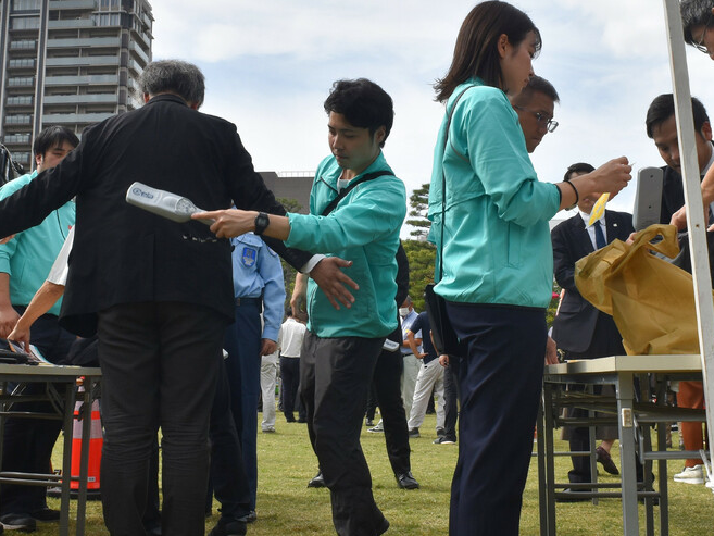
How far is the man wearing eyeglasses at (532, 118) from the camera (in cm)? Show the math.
Edge pixels: (535, 75), (529, 153)
Real size ≈ 28.8 cm
Size in the image = √((535 − 529)² + (153 − 75)²) = 78 px
Focal length ≈ 800 px
Distance from the camera = focal length × real size / size in the image = 800 × 28.8 / 78 = 295.4 cm
